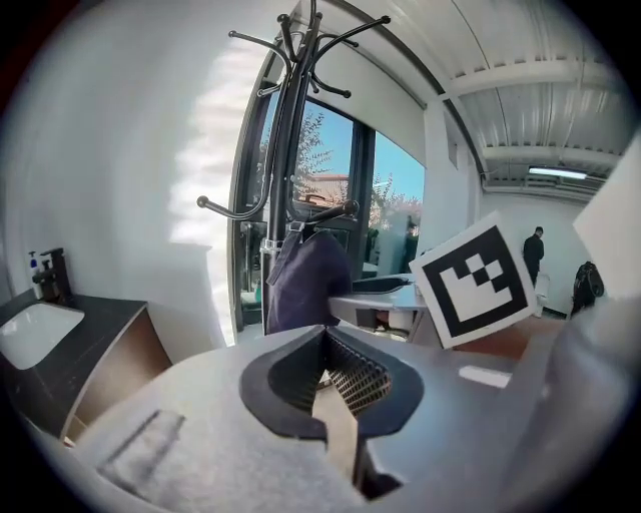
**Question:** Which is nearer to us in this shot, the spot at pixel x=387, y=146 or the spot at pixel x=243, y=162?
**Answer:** spot at pixel x=243, y=162

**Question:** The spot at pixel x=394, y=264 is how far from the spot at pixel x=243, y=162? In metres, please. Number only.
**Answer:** 1.458

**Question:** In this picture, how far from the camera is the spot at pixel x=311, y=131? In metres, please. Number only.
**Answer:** 0.764

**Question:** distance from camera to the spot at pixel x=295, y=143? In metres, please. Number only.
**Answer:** 0.221

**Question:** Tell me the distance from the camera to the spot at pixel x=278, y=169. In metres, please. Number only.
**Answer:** 0.222

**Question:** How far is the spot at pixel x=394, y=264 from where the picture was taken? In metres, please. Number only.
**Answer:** 1.423

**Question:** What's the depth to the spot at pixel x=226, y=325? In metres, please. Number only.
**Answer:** 0.456

